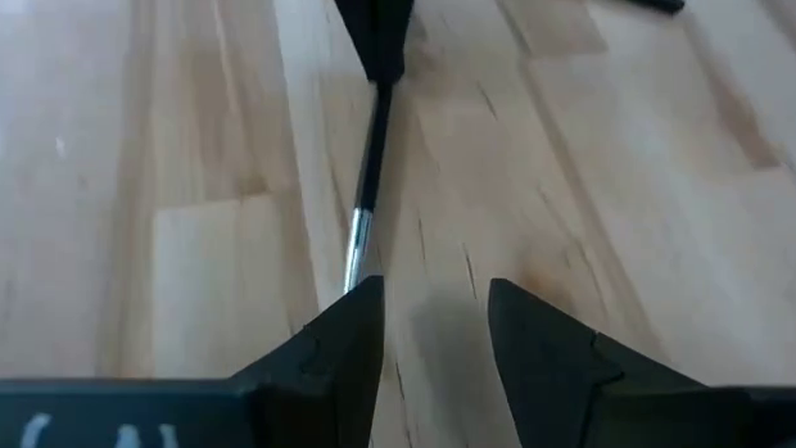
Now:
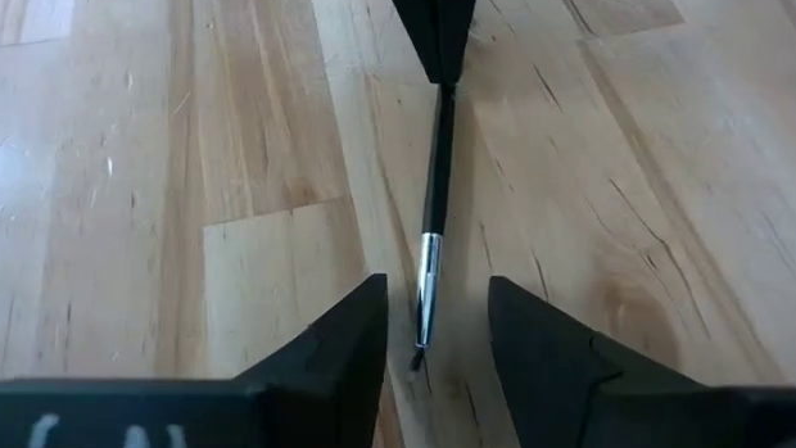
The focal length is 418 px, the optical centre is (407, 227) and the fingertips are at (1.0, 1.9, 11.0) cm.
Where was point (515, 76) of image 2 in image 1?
[459, 87]
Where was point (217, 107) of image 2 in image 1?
[175, 99]
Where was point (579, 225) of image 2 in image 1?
[506, 222]
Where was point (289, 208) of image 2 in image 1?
[240, 197]
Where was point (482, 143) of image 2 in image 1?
[421, 143]
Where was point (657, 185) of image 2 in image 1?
[577, 192]
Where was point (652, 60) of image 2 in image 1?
[581, 83]
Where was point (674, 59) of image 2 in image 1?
[600, 84]
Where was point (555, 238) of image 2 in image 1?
[484, 233]
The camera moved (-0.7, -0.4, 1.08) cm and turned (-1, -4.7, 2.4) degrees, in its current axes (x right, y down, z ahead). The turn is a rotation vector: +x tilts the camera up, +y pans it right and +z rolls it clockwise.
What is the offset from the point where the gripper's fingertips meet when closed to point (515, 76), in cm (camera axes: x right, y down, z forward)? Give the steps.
Match in image 1: (459, 87)
Lens distortion: small
Without the rotation = (459, 87) rotated by (1, 4.7, -2.4) degrees = (488, 74)
Shift in x = 488 - 515 = -27 px
Pixels from centre = 488 - 407 = 81 px
Depth = (focal length * move right - pixels from centre * move ahead) / shift = (418 * (-0.7) - 81 * 1.08) / (-27) = (-292.6 - 87.48) / (-27) = -380.08 / (-27) = 14.1 cm
Right of the camera = (x - centre x) * depth / focal length = (515 - 407) * 14.1 / 418 = 3.6 cm
Down from the camera = (y - centre y) * depth / focal length = (76 - 227) * 14.1 / 418 = -5.1 cm
Offset = (right, down, depth) - fingertips = (3.6, -5.1, 14.1) - (1.0, 1.9, 11.0) = (2.6, -7.0, 3.1) cm
Would closing now pinch that exact spot? no
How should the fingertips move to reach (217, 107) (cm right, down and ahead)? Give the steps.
Match in image 1: (175, 99)
Lens distortion: small
Without the rotation = (175, 99) rotated by (1, 4.7, -2.4) degrees = (212, 105)
Shift in x = 212 - 217 = -5 px, too small to triangulate
Depth by eye: about 13.5 cm
Right of the camera = (x - centre x) * depth / focal length = (217 - 407) * 13.5 / 418 = -6.1 cm
Down from the camera = (y - centre y) * depth / focal length = (107 - 227) * 13.5 / 418 = -3.9 cm
Offset = (right, down, depth) - fingertips = (-6.1, -3.9, 13.5) - (1.0, 1.9, 11.0) = (-7.1, -5.8, 2.5) cm
Would closing now pinch that exact spot? no
